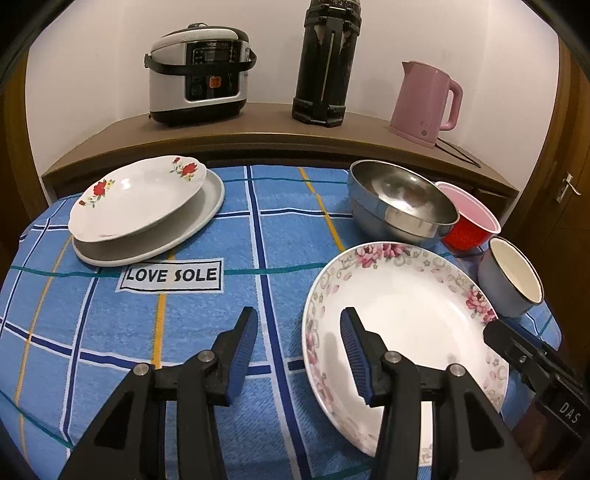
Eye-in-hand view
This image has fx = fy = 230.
What distance is the surface at (214, 257) from the camera at in mm? Answer: approx. 185 millimeters
Estimate the camera's range to the counter at pixel (177, 332). Use mm. Answer: approx. 133 millimeters
Calculate the distance from the floral plate at pixel (417, 321) to the counter at pixel (177, 332). Use mm. Answer: approx. 179 millimeters
The floral plate at pixel (417, 321) — depth in mm? Answer: approx. 157 millimeters
What's the depth of the surface at (232, 393) in this frame in mm? Answer: approx. 67 millimeters
How far into the scene is the surface at (344, 395), counting from the camera in mm? Answer: approx. 110 millimeters
The surface at (246, 423) is how far from the camera in mm? Answer: approx. 99 millimeters
